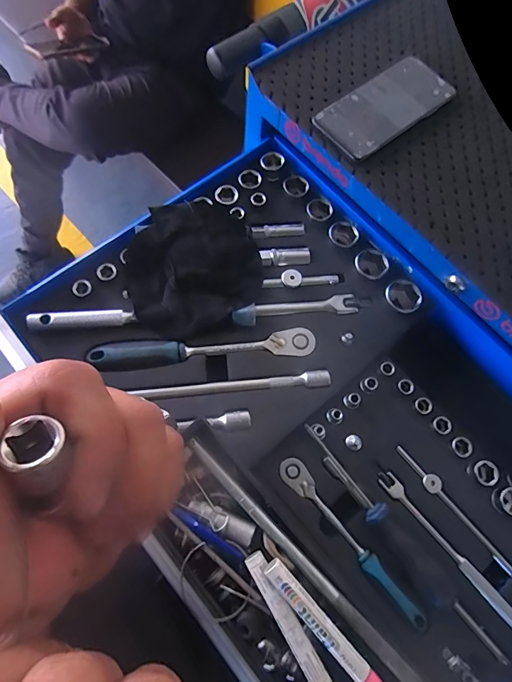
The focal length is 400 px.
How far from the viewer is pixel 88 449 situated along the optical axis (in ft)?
0.398

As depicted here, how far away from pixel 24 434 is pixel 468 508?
1.381 feet

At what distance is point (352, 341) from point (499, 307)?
14.4 centimetres

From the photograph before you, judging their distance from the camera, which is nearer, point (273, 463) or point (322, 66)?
point (273, 463)

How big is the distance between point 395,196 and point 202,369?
10.67 inches

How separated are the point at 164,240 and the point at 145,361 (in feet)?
0.452

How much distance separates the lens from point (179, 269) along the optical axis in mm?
443

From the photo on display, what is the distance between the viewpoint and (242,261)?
0.463 m

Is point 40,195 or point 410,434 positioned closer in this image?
point 410,434

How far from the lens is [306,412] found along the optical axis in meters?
0.414

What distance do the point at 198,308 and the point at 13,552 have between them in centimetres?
33.1

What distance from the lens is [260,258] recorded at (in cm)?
47.1

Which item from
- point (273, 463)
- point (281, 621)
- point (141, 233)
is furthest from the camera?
point (141, 233)

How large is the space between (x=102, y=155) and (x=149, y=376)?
67.2 cm

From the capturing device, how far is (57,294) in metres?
0.437

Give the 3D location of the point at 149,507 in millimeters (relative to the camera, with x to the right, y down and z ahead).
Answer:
(-38, 60, 143)

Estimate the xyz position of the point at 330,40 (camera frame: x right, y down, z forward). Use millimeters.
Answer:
(90, -360, 480)

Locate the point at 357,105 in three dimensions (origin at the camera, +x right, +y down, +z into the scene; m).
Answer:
(0.110, -0.257, 0.438)

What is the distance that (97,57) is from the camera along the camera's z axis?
944 mm

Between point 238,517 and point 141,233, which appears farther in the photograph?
point 141,233

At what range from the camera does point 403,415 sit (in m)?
0.421

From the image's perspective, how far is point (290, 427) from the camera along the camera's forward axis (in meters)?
0.407

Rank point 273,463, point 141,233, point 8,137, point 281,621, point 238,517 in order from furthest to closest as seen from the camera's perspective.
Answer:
point 8,137 > point 141,233 > point 273,463 > point 238,517 > point 281,621
